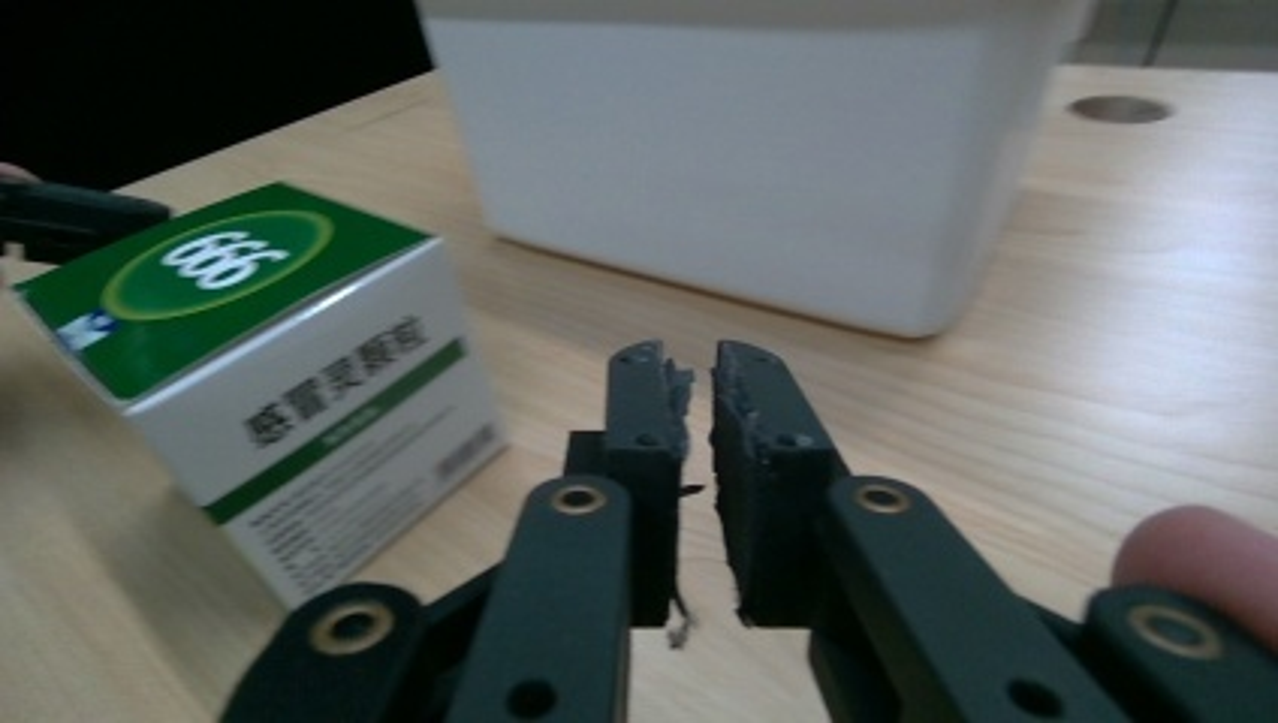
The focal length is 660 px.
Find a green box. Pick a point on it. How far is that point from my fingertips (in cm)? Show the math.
Where the fingertips would meet: pixel (689, 399), depth ≈ 11.2 cm
Green box: pixel (260, 323), depth ≈ 13.4 cm
Ahead = object depth - fingertip depth = 13.4 - 11.2 = 2.2 cm
Right of the fingertips ≈ -8.6 cm
Down from the fingertips ≈ -1.4 cm
Straight-line distance = √(ahead² + right² + down²) = √(2.2² + (-8.6)² + (-1.4)²) = 9.0 cm
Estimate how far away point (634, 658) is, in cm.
14.9
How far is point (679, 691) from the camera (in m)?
0.14
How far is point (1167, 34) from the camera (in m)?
1.17
